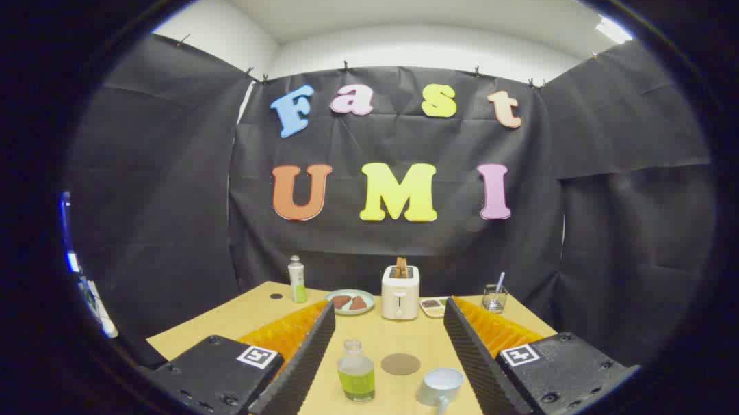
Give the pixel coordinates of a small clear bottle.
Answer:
[356,370]

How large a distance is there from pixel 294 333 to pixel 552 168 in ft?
4.32

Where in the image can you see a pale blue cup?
(440, 387)

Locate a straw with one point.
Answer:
(501, 279)

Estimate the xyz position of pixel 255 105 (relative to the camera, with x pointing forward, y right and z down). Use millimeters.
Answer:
(1123, -741, -747)

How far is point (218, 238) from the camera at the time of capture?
0.93m

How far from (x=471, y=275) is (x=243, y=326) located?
0.95m

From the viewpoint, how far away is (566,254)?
75.6 centimetres

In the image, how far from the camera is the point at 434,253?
917mm

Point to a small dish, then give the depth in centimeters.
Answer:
[432, 306], 70.8 centimeters

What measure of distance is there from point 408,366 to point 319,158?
3.408 ft

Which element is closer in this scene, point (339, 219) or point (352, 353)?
point (352, 353)

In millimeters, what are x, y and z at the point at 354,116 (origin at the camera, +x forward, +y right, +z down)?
(1070, -85, -549)

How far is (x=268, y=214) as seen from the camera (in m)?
1.02

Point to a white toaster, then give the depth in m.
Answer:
(399,291), 0.648 m

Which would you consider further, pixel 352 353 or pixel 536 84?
pixel 536 84

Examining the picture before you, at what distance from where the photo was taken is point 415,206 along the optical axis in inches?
38.04

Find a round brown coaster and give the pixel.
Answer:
(400,364)

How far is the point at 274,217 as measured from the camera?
1021 mm

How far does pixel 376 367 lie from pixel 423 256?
0.61m

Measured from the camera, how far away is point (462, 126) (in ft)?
3.24

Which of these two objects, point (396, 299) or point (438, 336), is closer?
point (438, 336)

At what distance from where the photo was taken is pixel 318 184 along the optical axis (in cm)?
103.6
